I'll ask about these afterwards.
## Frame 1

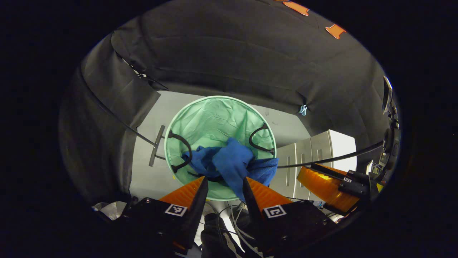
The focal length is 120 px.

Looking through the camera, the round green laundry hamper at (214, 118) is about 56.2 cm away.
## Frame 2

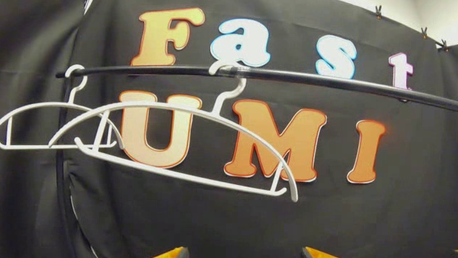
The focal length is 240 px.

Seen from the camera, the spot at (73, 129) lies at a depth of 81.9 cm.
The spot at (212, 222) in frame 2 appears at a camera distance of 85.1 cm.
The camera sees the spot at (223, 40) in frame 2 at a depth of 82.4 cm.
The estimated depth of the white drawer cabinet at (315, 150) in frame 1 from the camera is 43.2 cm.
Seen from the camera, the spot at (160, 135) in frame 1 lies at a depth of 70.4 cm.
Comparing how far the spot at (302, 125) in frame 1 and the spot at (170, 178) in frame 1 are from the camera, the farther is the spot at (302, 125) in frame 1.
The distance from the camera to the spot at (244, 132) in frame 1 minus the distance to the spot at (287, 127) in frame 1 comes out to -50.9 cm.
